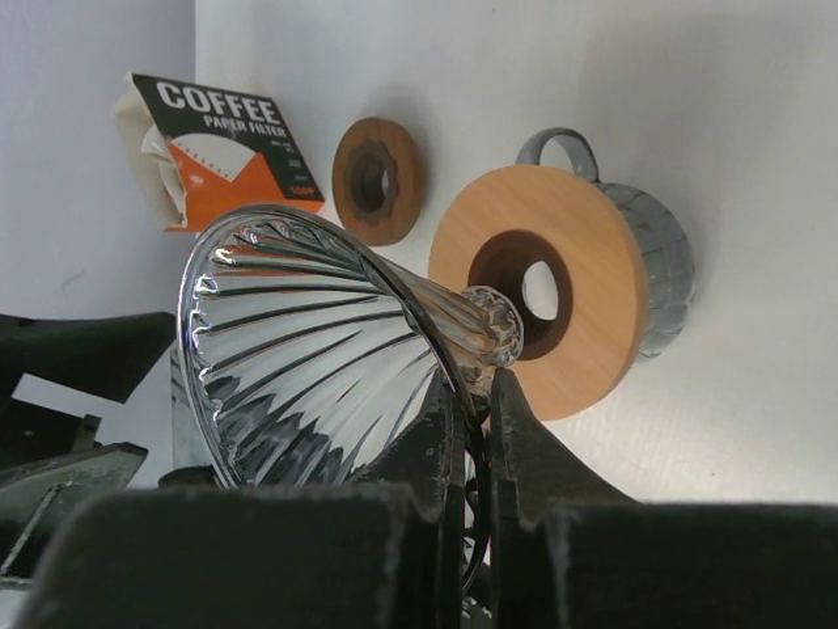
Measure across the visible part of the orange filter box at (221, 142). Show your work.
Physical size: about 13.8 cm
Edge pixels: (129, 159), (289, 130)
Apparent size = sqrt((289 - 129)^2 + (159 - 130)^2) = 163 px
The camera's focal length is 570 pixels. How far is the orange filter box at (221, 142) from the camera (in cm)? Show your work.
Distance from the camera = focal length * physical size / apparent size = 570 * 13.8 / 163 = 48.3 cm
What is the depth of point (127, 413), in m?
0.800
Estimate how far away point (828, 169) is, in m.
0.268
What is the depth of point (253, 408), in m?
0.174
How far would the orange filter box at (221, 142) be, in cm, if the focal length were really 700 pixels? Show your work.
Distance from the camera = focal length * physical size / apparent size = 700 * 13.8 / 163 = 59.3 cm
